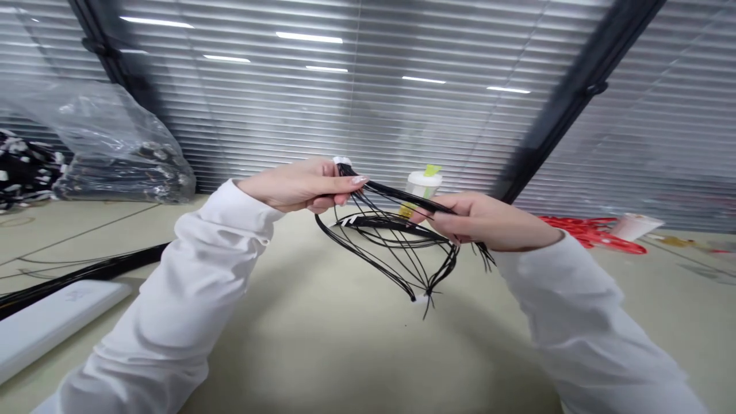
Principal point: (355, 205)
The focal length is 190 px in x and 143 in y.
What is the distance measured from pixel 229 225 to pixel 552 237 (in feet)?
0.890

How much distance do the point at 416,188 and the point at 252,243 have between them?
0.432 meters

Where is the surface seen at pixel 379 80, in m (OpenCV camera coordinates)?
(0.058, -0.396, 0.450)

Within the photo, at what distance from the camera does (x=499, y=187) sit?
608 mm

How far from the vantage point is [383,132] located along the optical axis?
1.683 feet

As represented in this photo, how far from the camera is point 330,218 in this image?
1.655 ft

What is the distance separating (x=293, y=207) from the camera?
194 mm

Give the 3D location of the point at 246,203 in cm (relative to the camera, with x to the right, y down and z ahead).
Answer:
(-9.5, -0.2, 16.5)

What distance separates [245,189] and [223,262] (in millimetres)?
89

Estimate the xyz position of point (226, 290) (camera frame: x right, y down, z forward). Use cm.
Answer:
(-12.2, 10.7, 17.8)

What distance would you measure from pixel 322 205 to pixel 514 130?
620 millimetres

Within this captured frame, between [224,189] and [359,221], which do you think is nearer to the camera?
[224,189]

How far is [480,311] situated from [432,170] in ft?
1.305

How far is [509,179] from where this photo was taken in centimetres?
58.0

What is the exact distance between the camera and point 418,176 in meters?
0.502

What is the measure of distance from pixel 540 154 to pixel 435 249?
464 mm

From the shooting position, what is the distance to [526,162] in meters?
0.535

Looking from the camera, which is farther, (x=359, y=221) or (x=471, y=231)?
(x=359, y=221)

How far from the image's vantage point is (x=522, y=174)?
21.80 inches

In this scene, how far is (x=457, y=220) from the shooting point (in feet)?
0.505
